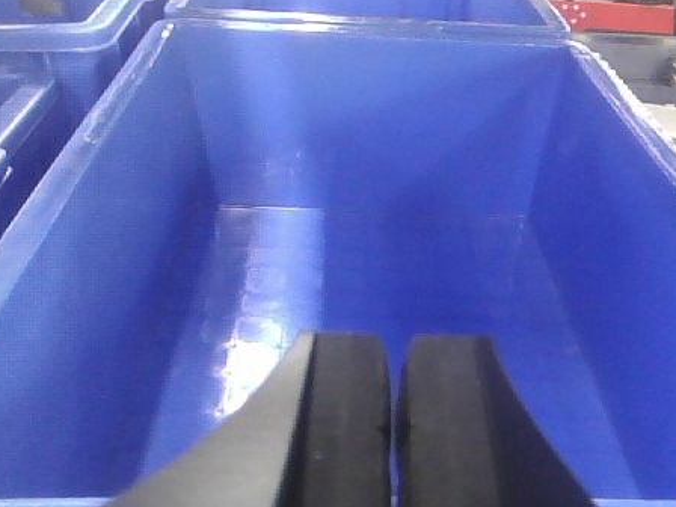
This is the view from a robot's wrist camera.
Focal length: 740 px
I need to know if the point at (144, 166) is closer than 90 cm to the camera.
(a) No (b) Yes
(b)
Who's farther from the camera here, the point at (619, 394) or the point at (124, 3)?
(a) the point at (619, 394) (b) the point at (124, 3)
(b)
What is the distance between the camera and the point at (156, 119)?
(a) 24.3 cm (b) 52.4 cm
(b)
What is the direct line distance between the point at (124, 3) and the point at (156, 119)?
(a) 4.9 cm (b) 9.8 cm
(b)
